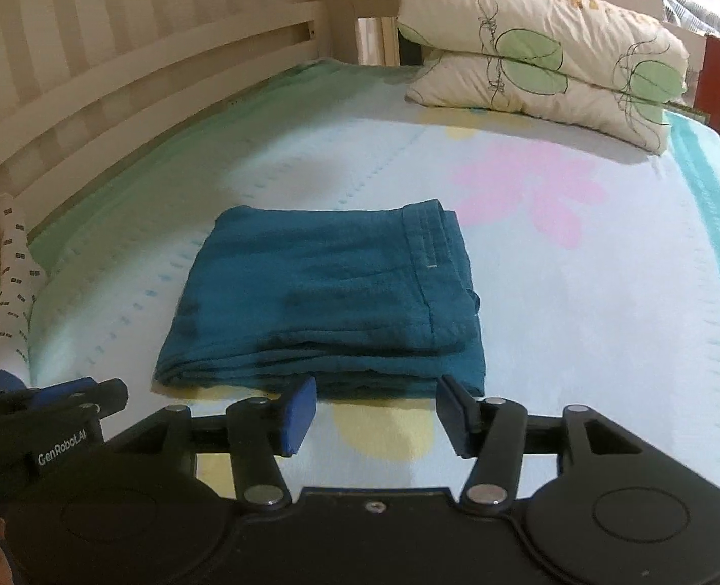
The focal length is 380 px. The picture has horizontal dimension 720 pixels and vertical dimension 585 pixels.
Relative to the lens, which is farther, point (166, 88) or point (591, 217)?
point (166, 88)

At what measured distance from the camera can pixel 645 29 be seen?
392 mm

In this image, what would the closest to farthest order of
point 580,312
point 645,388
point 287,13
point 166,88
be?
point 645,388, point 580,312, point 166,88, point 287,13

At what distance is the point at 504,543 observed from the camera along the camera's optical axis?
0.045 m

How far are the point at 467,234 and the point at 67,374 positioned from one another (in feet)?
1.623

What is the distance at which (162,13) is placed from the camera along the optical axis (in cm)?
62.8

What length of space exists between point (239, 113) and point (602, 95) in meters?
0.858

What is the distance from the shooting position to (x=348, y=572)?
4.2 centimetres

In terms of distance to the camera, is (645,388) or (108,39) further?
(108,39)

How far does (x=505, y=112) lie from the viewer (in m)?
0.676

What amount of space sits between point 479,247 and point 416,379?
18.3cm

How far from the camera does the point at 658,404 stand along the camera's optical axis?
0.727 feet

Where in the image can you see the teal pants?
[322, 299]

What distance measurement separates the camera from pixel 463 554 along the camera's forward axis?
0.044m

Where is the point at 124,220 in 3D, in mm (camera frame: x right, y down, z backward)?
(-430, -132, -593)

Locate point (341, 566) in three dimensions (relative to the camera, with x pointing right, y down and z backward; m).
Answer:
(-0.003, 0.038, -0.043)

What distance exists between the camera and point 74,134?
579 millimetres

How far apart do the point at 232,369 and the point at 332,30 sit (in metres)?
1.282

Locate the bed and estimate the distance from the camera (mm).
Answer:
[601, 319], 292 mm
